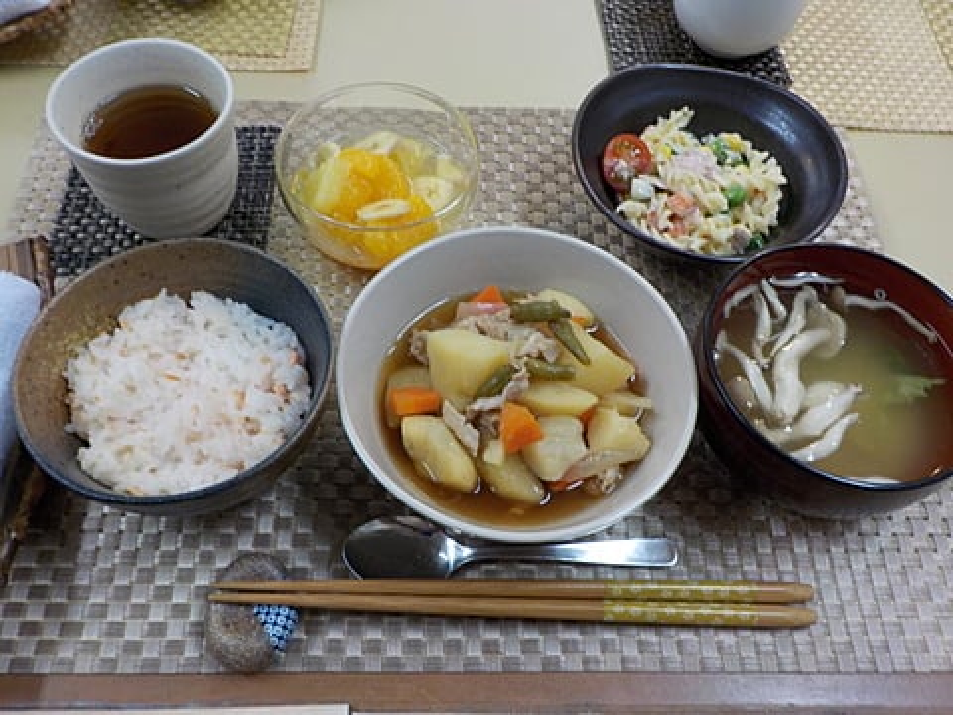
**Question:** In this picture, how far from the camera is the surface at (685, 211)?
**Answer:** The depth is 613 millimeters.

**Question:** What distance is there between the white ceramic bowl at (519, 271) and the black bowl at (126, 290)?
**Answer:** That's roughly 167 millimeters.

**Question:** Hey, which is nearer the camera, the glass bowl at (376, 171) or the metal spoon?
**Answer:** The metal spoon is closer to the camera.

**Question:** Please tell me the depth of the white ceramic bowl at (519, 271) as seen from the camera.
**Answer:** 566 millimeters, roughly.

**Question:** Tell me the distance between the camera and the wooden chopstick at (519, 604).
**Answer:** The wooden chopstick at (519, 604) sits about 497 millimeters away.

